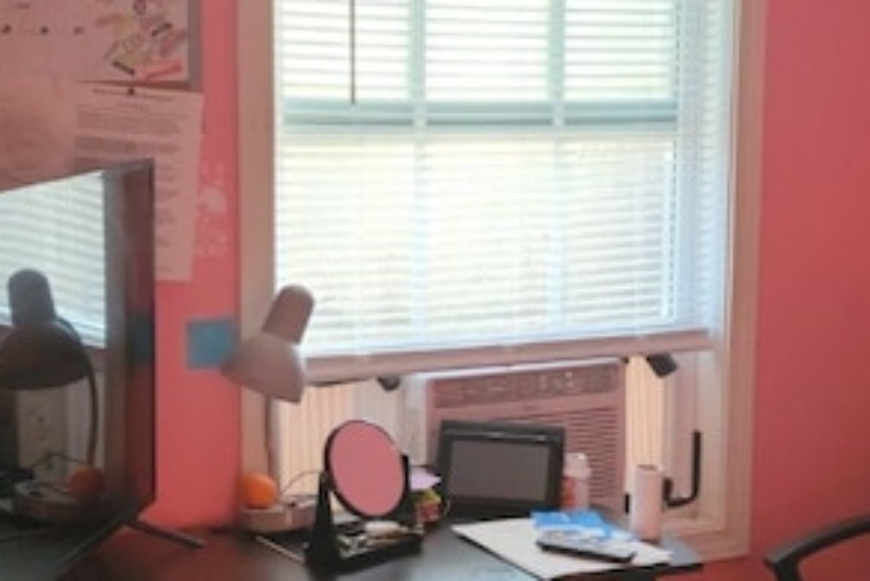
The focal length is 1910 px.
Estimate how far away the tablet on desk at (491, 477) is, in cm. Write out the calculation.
Edge pixels: (434, 470), (564, 470)
Physical size ~ 22.0 cm
Size in pixels = 564 - 434 = 130 px
Depth = focal length * physical size / size in pixels = 1910 * 22.0 / 130 = 323.2 cm
